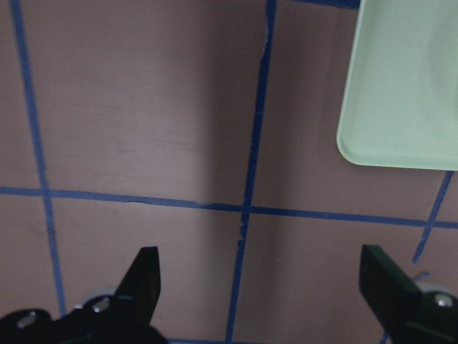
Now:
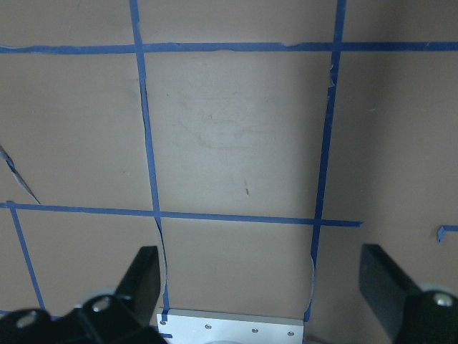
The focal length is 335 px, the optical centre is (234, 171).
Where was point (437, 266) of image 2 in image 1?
out of view
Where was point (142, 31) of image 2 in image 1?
[50, 178]
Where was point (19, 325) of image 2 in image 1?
on the gripper
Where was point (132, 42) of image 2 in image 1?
[38, 187]
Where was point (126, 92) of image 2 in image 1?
[31, 229]
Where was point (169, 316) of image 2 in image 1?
out of view
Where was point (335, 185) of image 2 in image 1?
[242, 316]
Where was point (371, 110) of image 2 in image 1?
[275, 260]
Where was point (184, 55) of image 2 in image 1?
[96, 203]
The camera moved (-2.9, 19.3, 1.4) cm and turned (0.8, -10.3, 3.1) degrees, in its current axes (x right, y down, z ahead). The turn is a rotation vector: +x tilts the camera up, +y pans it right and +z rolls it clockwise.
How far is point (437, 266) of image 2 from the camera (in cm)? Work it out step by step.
Match in image 1: out of view, so can't triangulate
Estimated depth ≈ 48.5 cm
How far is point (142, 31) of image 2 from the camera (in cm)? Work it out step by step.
Match in image 1: (50, 178)
Lens distortion: small
Corrected for the turn = (50, 178) rotated by (-0.8, 10.3, -3.1) degrees = (123, 190)
Parallax in y = 190 - 31 = 159 px
Pixels from centre = 190 - 171 = 19 px
Depth = (focal length * move down - pixels from centre * move ahead) / parallax = (335 * 19.3 - 19 * 1.4) / 159 = (6465.5 - 26.6) / 159 = 6438.9 / 159 = 40.5 cm
